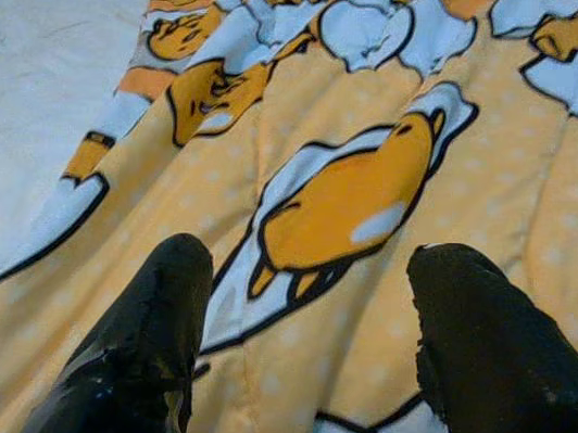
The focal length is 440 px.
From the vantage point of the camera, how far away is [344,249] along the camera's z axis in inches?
10.50

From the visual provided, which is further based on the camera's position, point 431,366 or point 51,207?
point 51,207

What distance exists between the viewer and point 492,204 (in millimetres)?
287

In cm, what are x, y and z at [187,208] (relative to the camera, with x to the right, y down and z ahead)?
(-7.2, -0.5, 30.8)

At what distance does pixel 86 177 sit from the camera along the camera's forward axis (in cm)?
33.1

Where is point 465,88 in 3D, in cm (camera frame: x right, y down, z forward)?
(14.5, -10.5, 36.5)

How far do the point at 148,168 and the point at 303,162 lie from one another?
121mm

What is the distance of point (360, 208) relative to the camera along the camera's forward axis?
0.28m

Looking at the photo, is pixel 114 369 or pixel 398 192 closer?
pixel 114 369

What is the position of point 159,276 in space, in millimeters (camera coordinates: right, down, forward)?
(-25, 11, 83)

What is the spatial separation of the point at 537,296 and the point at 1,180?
0.45 metres

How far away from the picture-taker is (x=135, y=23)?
0.62 meters

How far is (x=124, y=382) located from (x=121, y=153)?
0.995ft

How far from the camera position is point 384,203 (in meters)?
0.28

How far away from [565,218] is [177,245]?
26.5 cm

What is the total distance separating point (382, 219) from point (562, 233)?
0.11 meters

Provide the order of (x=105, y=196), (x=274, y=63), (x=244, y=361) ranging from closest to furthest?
1. (x=244, y=361)
2. (x=105, y=196)
3. (x=274, y=63)

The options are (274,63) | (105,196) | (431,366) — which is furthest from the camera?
(274,63)

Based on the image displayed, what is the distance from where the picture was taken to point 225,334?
0.819 ft

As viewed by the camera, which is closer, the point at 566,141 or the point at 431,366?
the point at 431,366

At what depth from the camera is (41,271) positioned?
28.8cm

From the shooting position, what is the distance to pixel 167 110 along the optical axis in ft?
1.24

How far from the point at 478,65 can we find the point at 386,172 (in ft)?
0.56
